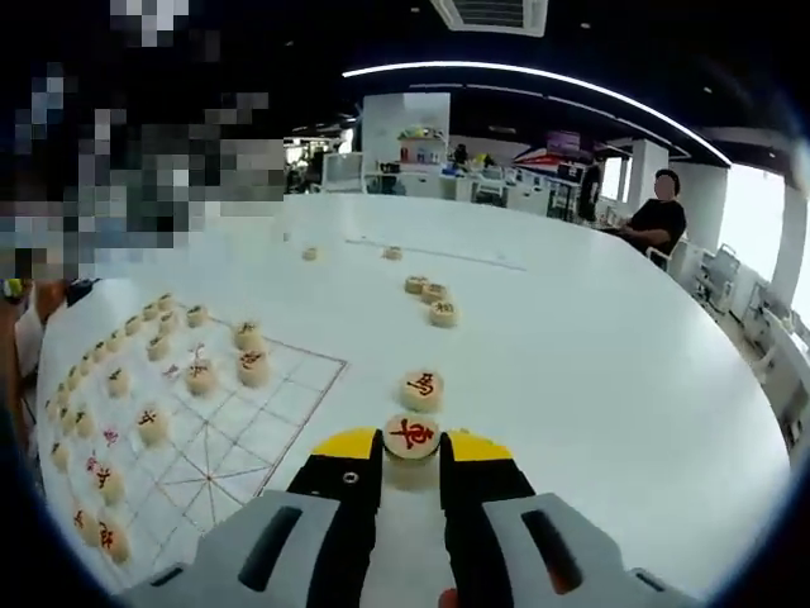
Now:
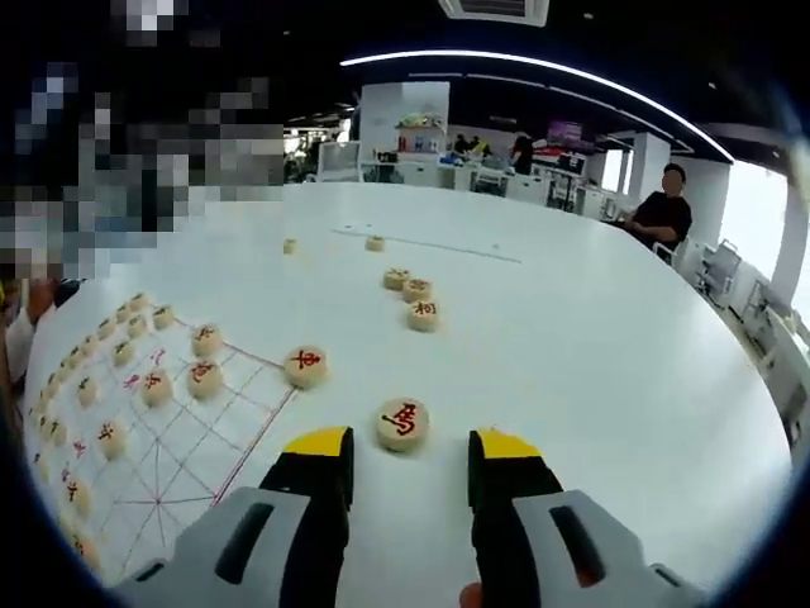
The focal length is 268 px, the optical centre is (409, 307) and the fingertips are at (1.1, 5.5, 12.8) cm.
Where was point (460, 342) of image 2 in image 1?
[475, 336]
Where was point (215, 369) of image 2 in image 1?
[264, 358]
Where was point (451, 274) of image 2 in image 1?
[464, 280]
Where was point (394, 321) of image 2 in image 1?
[416, 318]
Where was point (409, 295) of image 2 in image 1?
[428, 297]
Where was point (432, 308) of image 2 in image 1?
[450, 307]
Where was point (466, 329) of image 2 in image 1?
[480, 326]
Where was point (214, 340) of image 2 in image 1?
[256, 335]
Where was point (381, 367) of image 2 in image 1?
[411, 355]
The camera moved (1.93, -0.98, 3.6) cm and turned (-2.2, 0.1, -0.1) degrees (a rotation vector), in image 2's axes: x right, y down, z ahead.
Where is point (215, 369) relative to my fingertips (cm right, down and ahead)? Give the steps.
Match in image 1: (264, 358)
Lens distortion: too large to triangulate
Depth by eye ≈ 13.5 cm
Right of the camera ≈ -12.3 cm
Down from the camera ≈ 3.9 cm
From the fingertips = (right, down, depth) - fingertips = (-12.3, 3.9, 13.5) - (1.1, 5.5, 12.8) = (-13.4, -1.6, 0.7) cm
Would the fingertips close on that exact spot? no
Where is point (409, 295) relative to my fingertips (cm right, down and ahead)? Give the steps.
Match in image 1: (428, 297)
Lens distortion: small
Without the rotation = (428, 297) rotated by (2.2, -0.1, 0.1) degrees = (428, 287)
Disparity in x = 428 - 409 = 19 px
Pixels from centre = 428 - 409 = 19 px
Depth = (focal length * move right - pixels from centre * move ahead) / disparity = (268 * 1.93 - 19 * 3.6) / 19 = (517.24 - 68.4) / 19 = 448.84 / 19 = 23.6 cm
Right of the camera = (x - centre x) * depth / focal length = (409 - 409) * 23.6 / 268 = 0.0 cm
Down from the camera = (y - centre y) * depth / focal length = (295 - 307) * 23.6 / 268 = -1.1 cm
From the fingertips = (right, down, depth) - fingertips = (0.0, -1.1, 23.6) - (1.1, 5.5, 12.8) = (-1.1, -6.6, 10.8) cm
Would the fingertips close on that exact spot? no
